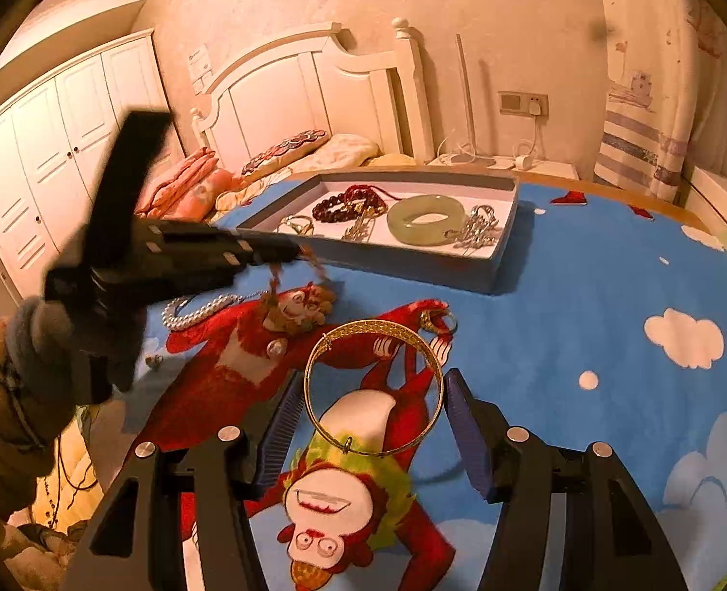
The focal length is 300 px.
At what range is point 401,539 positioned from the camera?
3.92 inches

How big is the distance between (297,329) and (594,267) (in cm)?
25.1

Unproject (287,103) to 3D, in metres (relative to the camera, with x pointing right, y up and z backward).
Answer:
(-0.369, 0.914, -1.179)

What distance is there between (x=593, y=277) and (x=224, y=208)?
4.063 ft

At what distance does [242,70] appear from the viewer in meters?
1.129

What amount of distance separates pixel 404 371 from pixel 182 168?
4.449ft

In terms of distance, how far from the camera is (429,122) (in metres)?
0.970

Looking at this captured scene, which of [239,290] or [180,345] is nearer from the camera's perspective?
[180,345]

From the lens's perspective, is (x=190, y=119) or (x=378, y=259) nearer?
(x=378, y=259)

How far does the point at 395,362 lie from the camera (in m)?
0.180

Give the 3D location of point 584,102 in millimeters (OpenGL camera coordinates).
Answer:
(715, 644, -621)

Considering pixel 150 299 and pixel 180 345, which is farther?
pixel 180 345

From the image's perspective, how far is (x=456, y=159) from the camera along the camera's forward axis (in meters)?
0.902

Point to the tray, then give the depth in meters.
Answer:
[452, 270], 0.208 meters

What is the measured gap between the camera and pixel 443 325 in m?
0.193

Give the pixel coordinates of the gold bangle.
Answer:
[374, 387]

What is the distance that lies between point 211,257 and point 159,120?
83mm

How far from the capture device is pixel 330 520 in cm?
11.3

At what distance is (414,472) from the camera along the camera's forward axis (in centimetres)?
12.5
